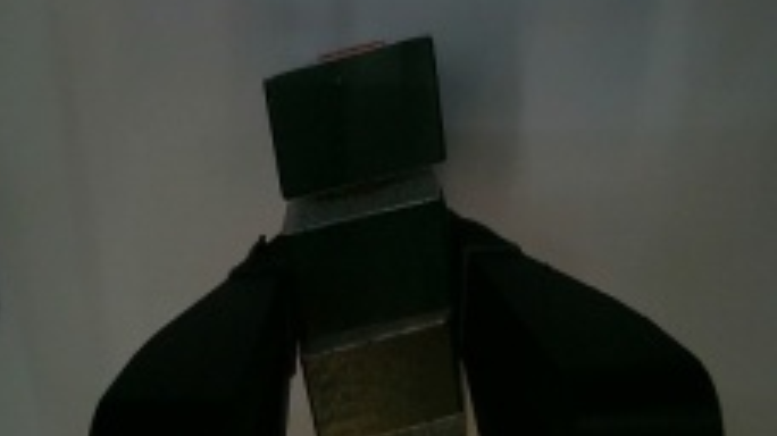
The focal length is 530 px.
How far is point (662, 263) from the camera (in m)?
0.149
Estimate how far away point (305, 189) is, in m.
0.110
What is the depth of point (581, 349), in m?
0.079
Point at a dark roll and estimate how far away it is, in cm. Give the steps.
Pixel: (359, 154)
Endpoints: (273, 139), (436, 103)
Apparent size = sqrt((436 - 273)^2 + (139 - 103)^2) = 167 px
Real size ≈ 3.3 cm
Distance = focal length * real size / apparent size = 530 * 3.3 / 167 = 10.5 cm
